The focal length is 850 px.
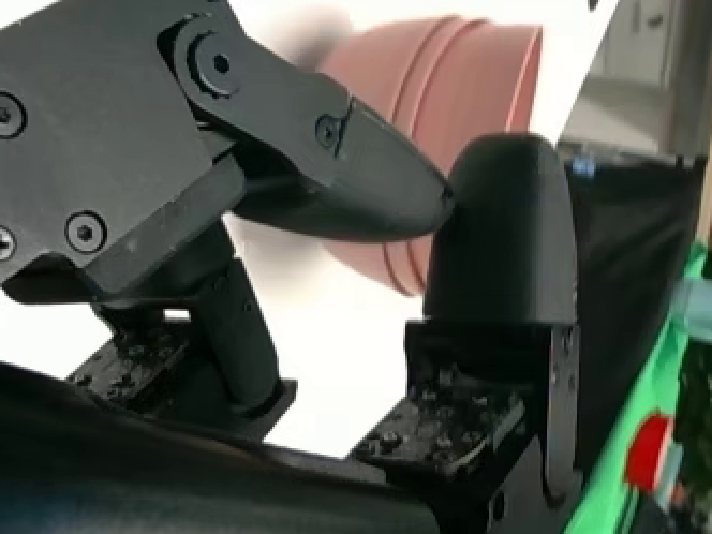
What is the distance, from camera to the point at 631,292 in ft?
3.54

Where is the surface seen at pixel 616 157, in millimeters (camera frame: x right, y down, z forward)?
(378, -159, 1205)

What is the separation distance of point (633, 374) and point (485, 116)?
0.80m

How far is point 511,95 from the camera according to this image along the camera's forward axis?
32.1 centimetres

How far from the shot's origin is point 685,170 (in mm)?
1164

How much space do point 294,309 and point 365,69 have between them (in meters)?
0.12

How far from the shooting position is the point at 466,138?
32.6 cm

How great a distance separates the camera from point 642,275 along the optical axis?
108.7 centimetres

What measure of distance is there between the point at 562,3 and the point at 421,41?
426mm

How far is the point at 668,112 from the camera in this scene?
2.02 m

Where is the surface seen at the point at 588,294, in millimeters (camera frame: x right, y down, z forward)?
(304, 36, 1082)

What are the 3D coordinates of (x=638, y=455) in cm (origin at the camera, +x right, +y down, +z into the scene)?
(37.9, 25.4, 109.4)

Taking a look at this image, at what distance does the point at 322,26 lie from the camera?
1.232ft

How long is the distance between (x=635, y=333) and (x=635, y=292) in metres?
0.06

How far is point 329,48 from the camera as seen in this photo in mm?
385

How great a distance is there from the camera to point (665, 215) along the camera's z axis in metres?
1.12
